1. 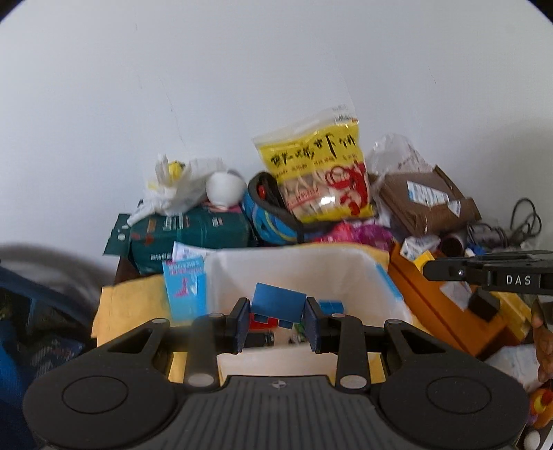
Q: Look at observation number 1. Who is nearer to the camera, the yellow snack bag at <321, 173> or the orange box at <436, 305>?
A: the orange box
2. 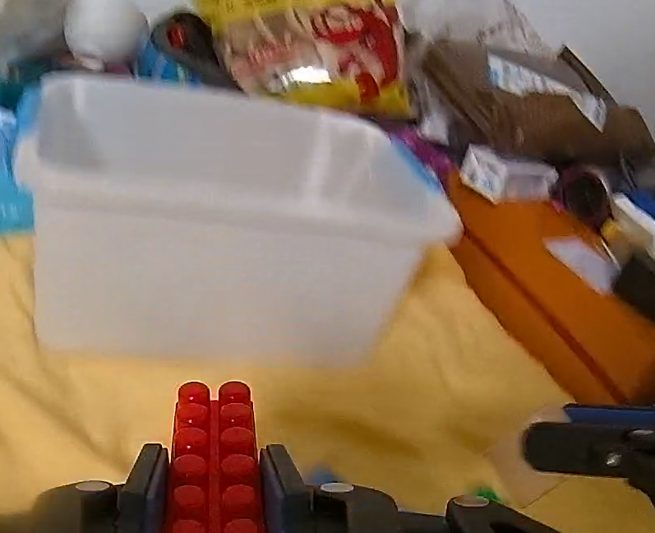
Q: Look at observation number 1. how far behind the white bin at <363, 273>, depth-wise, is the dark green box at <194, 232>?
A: 94 millimetres
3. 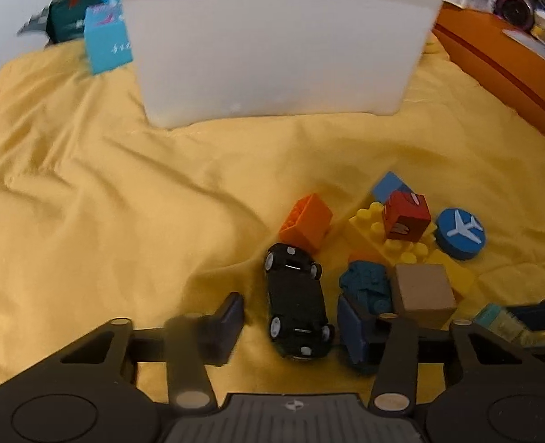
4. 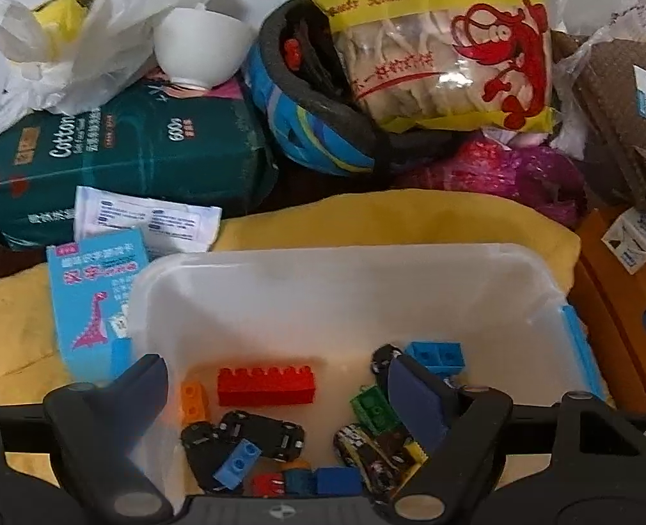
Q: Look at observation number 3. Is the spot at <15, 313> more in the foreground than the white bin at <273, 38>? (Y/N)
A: Y
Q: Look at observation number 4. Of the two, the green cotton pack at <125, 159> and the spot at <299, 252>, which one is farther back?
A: the green cotton pack at <125, 159>
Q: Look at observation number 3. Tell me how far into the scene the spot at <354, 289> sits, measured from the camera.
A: 165 millimetres
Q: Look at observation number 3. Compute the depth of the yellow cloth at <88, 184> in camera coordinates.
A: 212 millimetres
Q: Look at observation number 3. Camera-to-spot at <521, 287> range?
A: 182 millimetres
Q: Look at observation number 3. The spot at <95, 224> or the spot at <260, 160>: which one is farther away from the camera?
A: the spot at <260, 160>
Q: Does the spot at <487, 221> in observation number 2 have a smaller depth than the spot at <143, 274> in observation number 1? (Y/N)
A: N
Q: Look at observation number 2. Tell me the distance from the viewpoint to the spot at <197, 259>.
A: 352 millimetres
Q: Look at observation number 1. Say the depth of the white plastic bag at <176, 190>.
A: 488 millimetres
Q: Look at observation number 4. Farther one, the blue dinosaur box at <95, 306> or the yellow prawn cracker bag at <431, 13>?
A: the yellow prawn cracker bag
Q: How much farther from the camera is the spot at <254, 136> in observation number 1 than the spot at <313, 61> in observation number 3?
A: 366 millimetres
